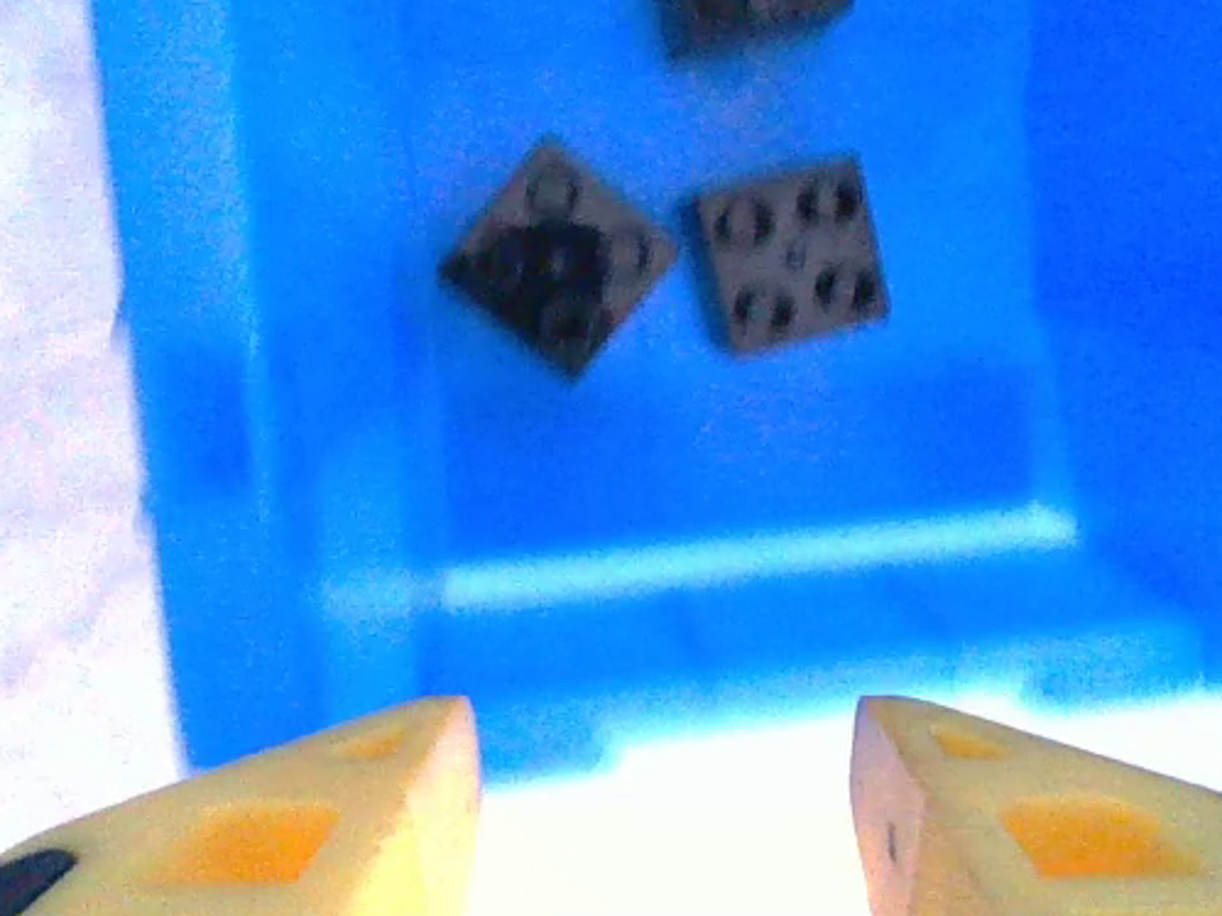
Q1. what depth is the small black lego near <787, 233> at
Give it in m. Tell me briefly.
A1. 0.178 metres, roughly.

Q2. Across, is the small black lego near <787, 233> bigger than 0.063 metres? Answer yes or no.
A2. no

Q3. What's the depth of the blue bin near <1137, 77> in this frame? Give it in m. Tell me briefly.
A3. 0.167 metres from the camera.

